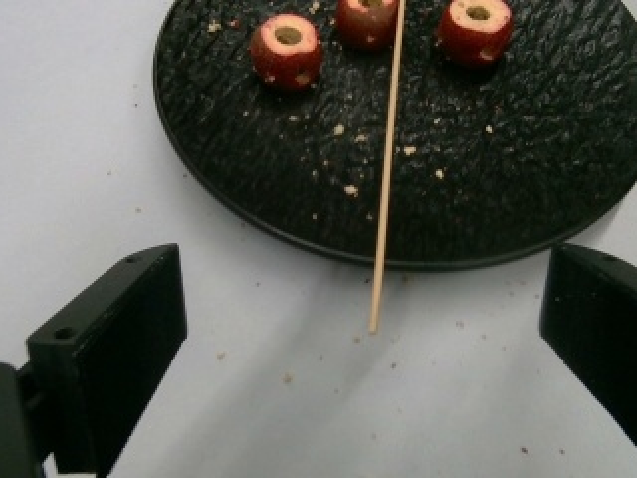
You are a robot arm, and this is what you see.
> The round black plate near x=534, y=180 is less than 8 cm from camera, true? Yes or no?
No
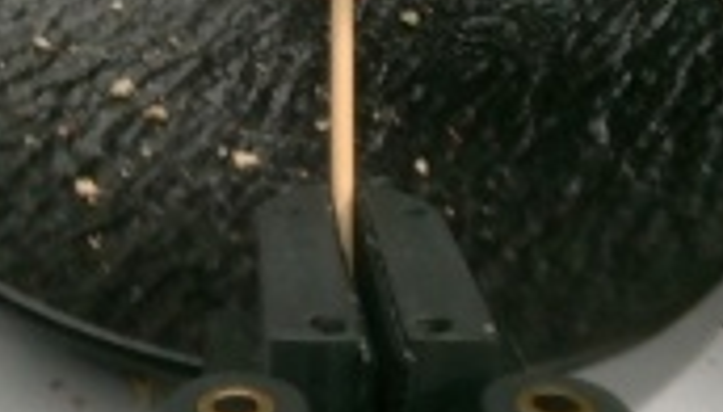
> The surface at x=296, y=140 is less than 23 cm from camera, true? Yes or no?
Yes
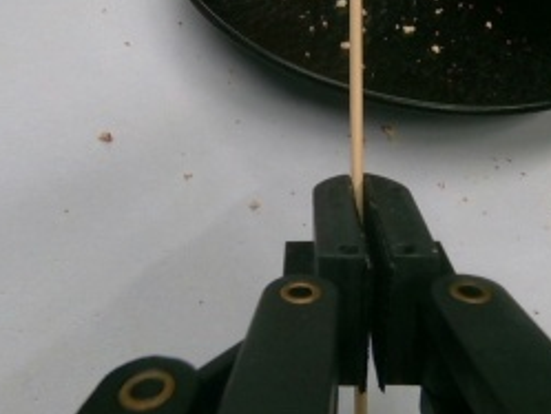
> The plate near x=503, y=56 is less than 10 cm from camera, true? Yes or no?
No
